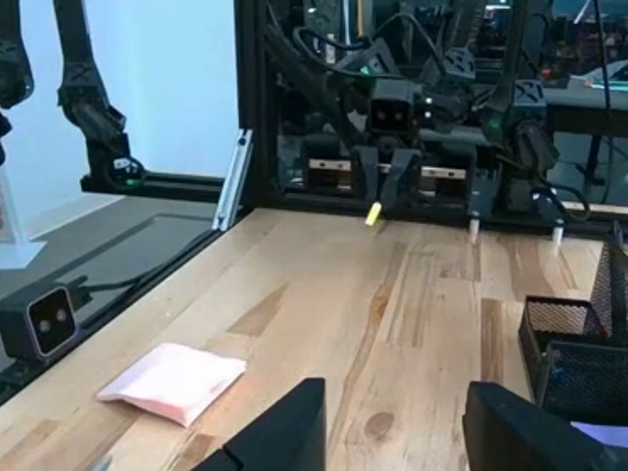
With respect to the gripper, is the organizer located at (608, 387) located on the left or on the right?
right
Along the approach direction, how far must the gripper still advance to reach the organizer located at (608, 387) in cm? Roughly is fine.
approximately 22 cm
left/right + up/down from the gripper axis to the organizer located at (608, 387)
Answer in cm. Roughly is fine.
right 16 cm / down 12 cm
